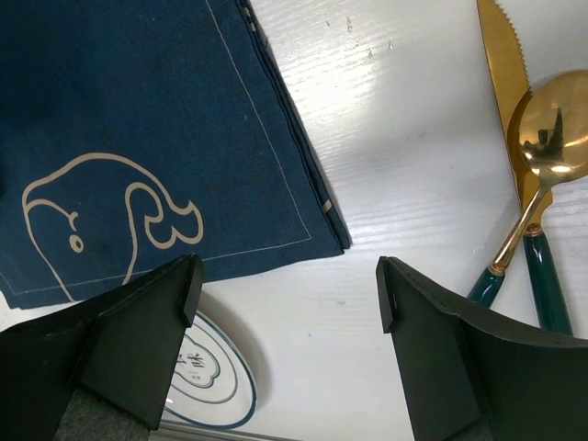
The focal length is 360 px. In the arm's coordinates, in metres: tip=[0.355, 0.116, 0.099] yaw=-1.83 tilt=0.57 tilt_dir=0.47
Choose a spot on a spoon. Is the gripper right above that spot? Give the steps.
Spoon: pixel (554, 119)
Spot straight below the gripper: (347, 192)
Gap right in the picture ≈ 0.095 m
Gap up in the picture ≈ 0.051 m
Picture right, in the arm's axes = (cos(yaw), sin(yaw)) = (cos(-1.83), sin(-1.83)) = (-0.256, -0.967)
Picture up, in the arm's axes = (-sin(yaw), cos(yaw)) = (0.967, -0.256)
Move = gap right × picture right + gap up × picture up = 0.095 × (-0.256, -0.967) + 0.051 × (0.967, -0.256) = (0.025, -0.105) m
New position = tip + move = (0.355, 0.116) + (0.025, -0.105) = (0.380, 0.011) m
Distance to move = √(0.025² + (-0.105)²) = 0.108 m
Lined up (within 0.02 m)? 0.108 ≥ 0.02, so no
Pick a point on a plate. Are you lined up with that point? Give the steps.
Plate: pixel (213, 394)
Spot straight below the gripper: (347, 192)
Gap right in the picture ≈ -0.128 m
Gap up in the picture ≈ -0.245 m
Picture right, in the arm's axes = (cos(yaw), sin(yaw)) = (cos(-1.83), sin(-1.83)) = (-0.256, -0.967)
Picture up, in the arm's axes = (-sin(yaw), cos(yaw)) = (0.967, -0.256)
Move = gap right × picture right + gap up × picture up = -0.128 × (-0.256, -0.967) + (-0.245) × (0.967, -0.256) = (-0.204, 0.186) m
New position = tip + move = (0.355, 0.116) + (-0.204, 0.186) = (0.151, 0.302) m
Distance to move = √((-0.204)² + 0.186²) = 0.276 m
Lined up (within 0.02 m)? 0.276 ≥ 0.02, so no
